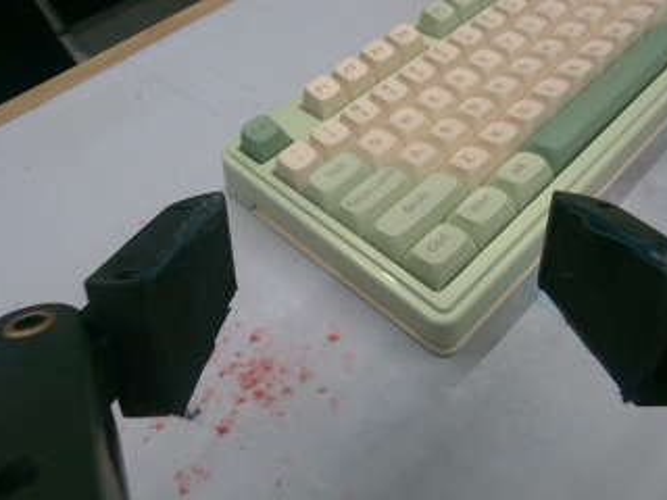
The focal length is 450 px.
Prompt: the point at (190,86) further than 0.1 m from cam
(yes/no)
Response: Yes.

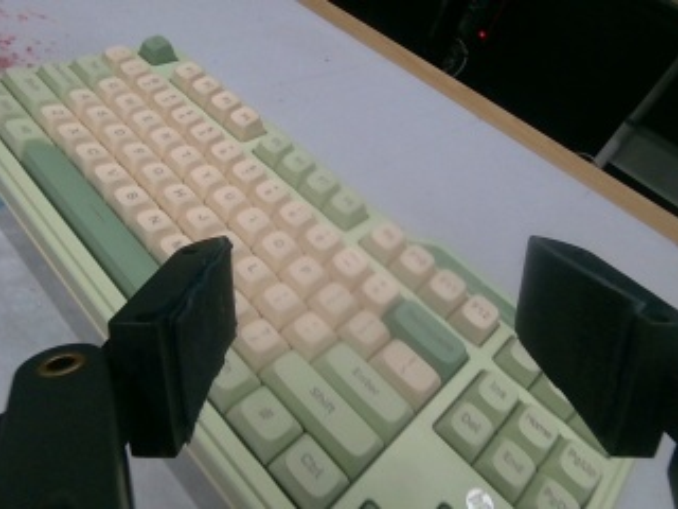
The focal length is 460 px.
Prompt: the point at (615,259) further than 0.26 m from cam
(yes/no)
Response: Yes.

